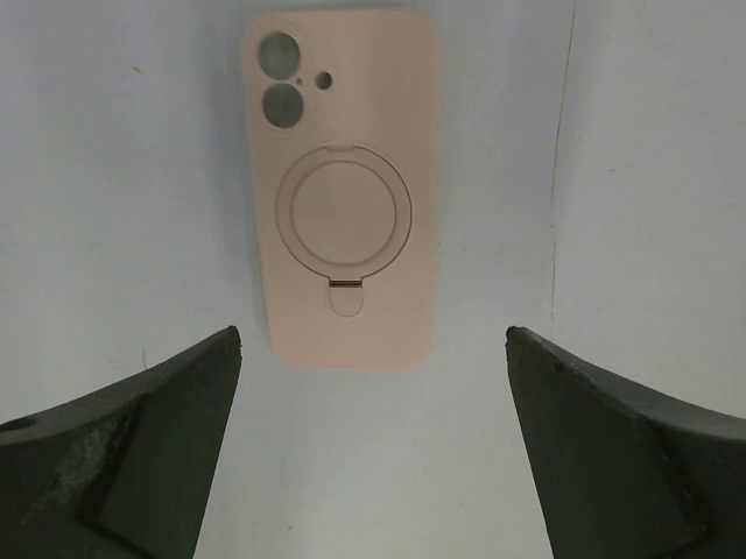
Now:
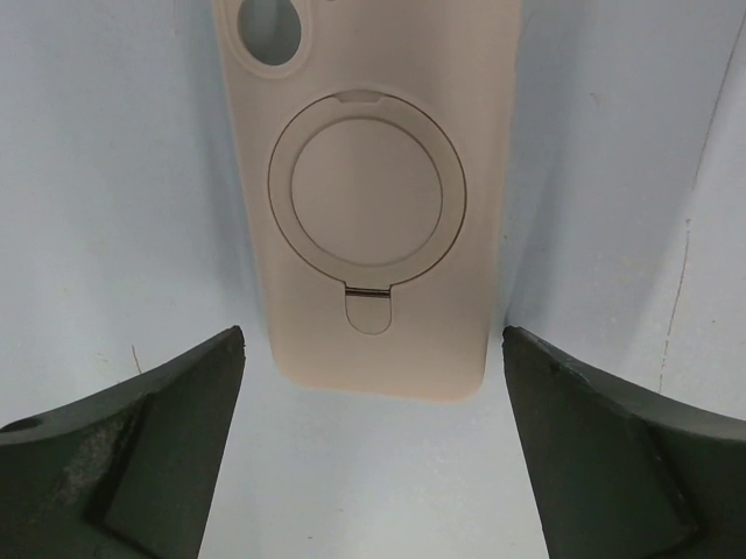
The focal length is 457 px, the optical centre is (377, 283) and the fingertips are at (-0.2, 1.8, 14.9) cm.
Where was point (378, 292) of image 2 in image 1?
[352, 283]
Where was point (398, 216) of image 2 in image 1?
[366, 226]
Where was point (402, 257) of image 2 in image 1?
[370, 256]
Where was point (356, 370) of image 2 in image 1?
[335, 348]
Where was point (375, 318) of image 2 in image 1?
[351, 303]
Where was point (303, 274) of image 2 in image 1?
[298, 272]
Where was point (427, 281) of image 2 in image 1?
[388, 272]
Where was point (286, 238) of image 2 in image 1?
[286, 245]
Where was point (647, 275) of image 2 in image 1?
[531, 266]
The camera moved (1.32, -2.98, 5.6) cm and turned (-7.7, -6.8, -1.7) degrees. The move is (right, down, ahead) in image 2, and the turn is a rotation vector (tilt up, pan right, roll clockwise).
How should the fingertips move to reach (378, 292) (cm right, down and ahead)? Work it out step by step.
In image 1: (352, 283)
Lens distortion: small
With the camera's turn undone = (352, 283) rotated by (7.7, 6.8, 1.7) degrees = (407, 221)
Shift in y = 221 - 292 = -71 px
Pixels from centre = 221 - 283 = -62 px
Depth = (focal length · move down - pixels from centre · move ahead) / shift = (457 · (-2.98) - (-62) · 5.6) / (-71) = (-1361.86 - (-347.2)) / (-71) = -1014.66 / (-71) = 14.3 cm
Right of the camera = (x - centre x) · depth / focal length = (378 - 377) · 14.3 / 457 = 0.0 cm
Down from the camera = (y - centre y) · depth / focal length = (292 - 283) · 14.3 / 457 = 0.3 cm
From the fingertips = (right, down, depth) - fingertips = (0.0, 0.3, 14.3) - (-0.2, 1.8, 14.9) = (0.2, -1.5, -0.6) cm
Would the fingertips close on that exact spot? maybe
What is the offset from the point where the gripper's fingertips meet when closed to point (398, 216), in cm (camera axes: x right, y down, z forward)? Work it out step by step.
In image 1: (366, 226)
Lens distortion: small
With the camera's turn undone = (366, 226) rotated by (7.7, 6.8, 1.7) degrees = (424, 162)
Shift in y = 162 - 216 = -54 px
Pixels from centre = 162 - 283 = -121 px
Depth = (focal length · move down - pixels from centre · move ahead) / shift = (457 · (-2.98) - (-121) · 5.6) / (-54) = (-1361.86 - (-677.6)) / (-54) = -684.26 / (-54) = 12.7 cm
Right of the camera = (x - centre x) · depth / focal length = (398 - 377) · 12.7 / 457 = 0.6 cm
Down from the camera = (y - centre y) · depth / focal length = (216 - 283) · 12.7 / 457 = -1.9 cm
From the fingertips = (right, down, depth) - fingertips = (0.6, -1.9, 12.7) - (-0.2, 1.8, 14.9) = (0.8, -3.7, -2.2) cm
Would the fingertips close on that exact spot? no
